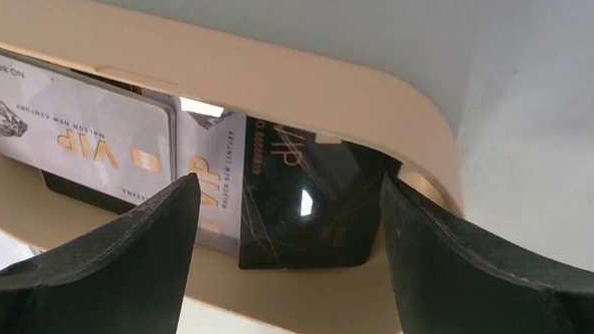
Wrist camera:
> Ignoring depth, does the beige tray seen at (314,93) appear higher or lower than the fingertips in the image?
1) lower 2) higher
2
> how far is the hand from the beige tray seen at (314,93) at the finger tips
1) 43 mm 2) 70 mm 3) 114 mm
1
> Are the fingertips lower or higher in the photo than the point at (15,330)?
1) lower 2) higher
2
